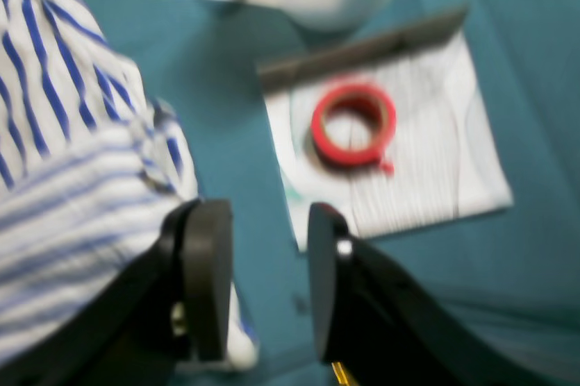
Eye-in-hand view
The Euclidean distance from the white sheet seen at (390, 152) to the red tape roll seen at (352, 125) measures 2.7 centimeters.
The true width of the white sheet is 12.2 centimeters.
In this image, the depth of the white sheet is roughly 22.0 centimeters.
